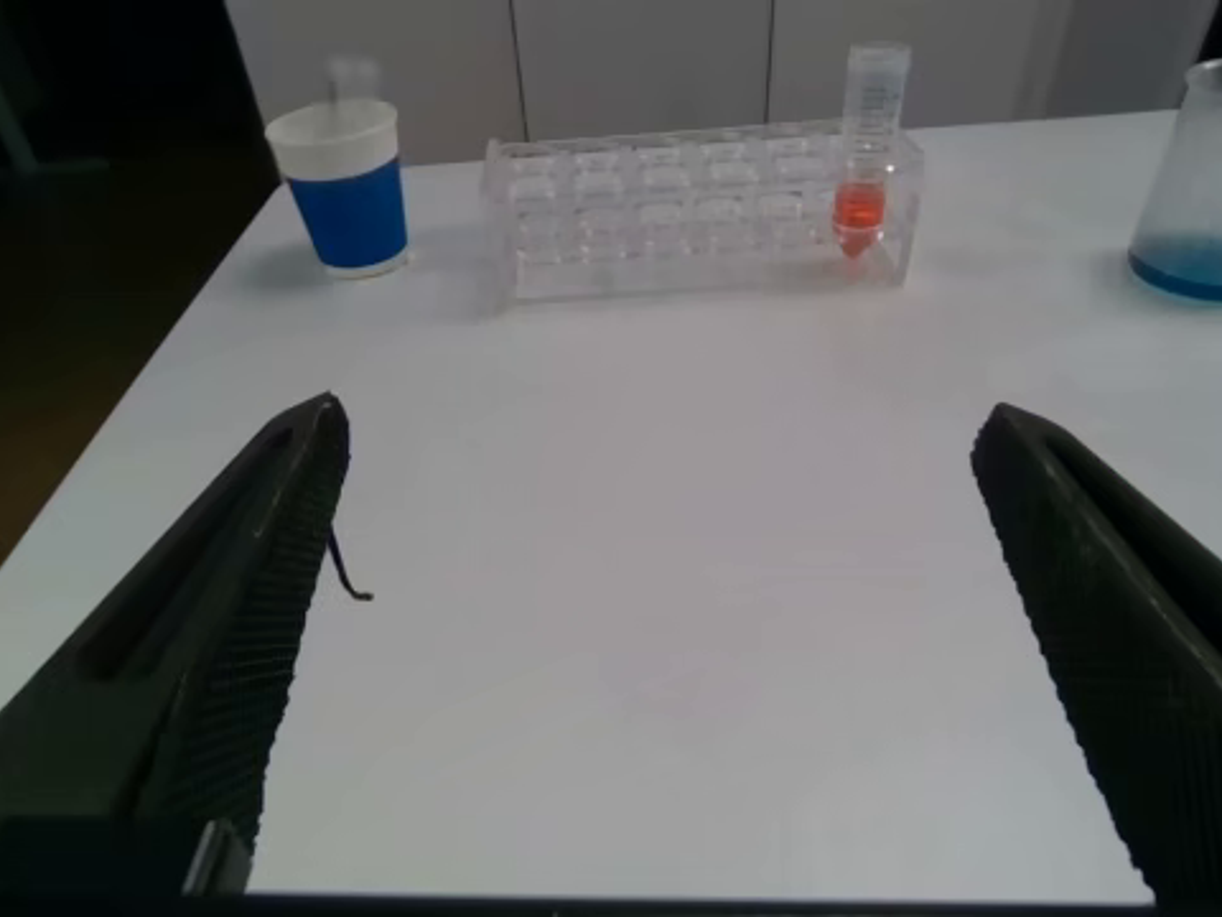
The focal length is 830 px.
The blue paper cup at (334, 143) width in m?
0.063m

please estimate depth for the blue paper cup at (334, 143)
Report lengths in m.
0.467m

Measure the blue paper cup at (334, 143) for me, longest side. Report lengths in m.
0.107m

